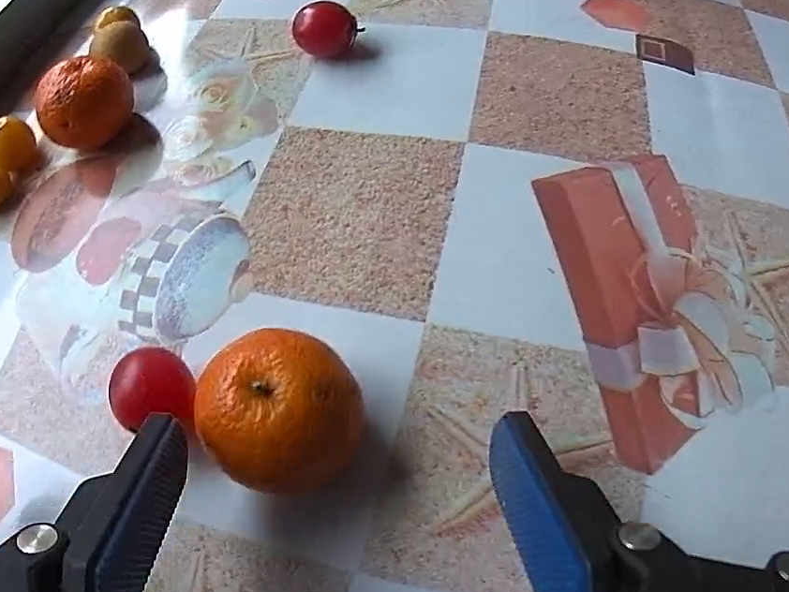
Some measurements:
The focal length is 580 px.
Operator: Hey, quick one: is the orange at pixel (275,401) or the red cherry tomato at pixel (327,29) the smaller object in real life?
Robot: The red cherry tomato.
Operator: Along the camera's depth axis, is the orange at pixel (275,401) farther or closer than the red cherry tomato at pixel (327,29)?
Robot: Closer.
Operator: If the robot picked up the red cherry tomato at pixel (327,29), which way would it have to carry it in the image to reach the orange at pixel (275,401), down or up?
Robot: Down.
